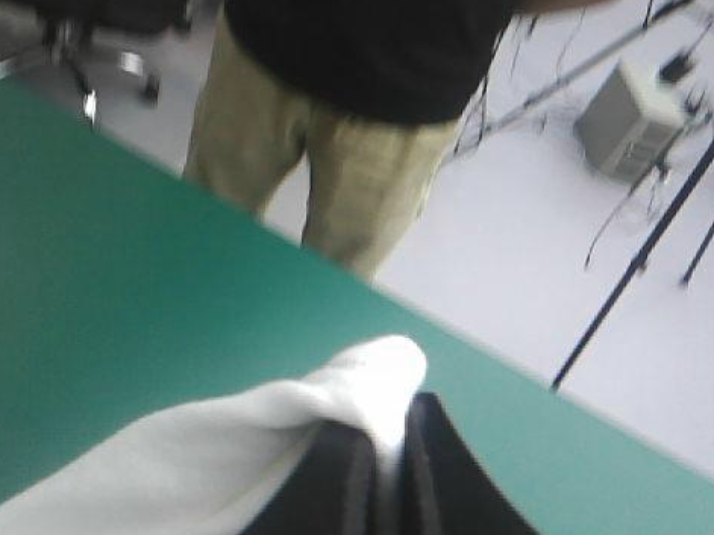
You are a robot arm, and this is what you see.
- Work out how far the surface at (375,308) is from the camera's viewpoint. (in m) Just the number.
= 0.775
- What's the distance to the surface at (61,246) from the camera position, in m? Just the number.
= 0.696
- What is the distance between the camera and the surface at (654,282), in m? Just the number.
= 2.266
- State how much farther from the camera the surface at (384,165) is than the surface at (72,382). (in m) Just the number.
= 0.424
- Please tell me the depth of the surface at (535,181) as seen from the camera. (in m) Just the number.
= 2.483
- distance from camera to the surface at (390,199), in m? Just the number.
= 1.086
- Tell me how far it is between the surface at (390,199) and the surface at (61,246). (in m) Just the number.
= 0.510
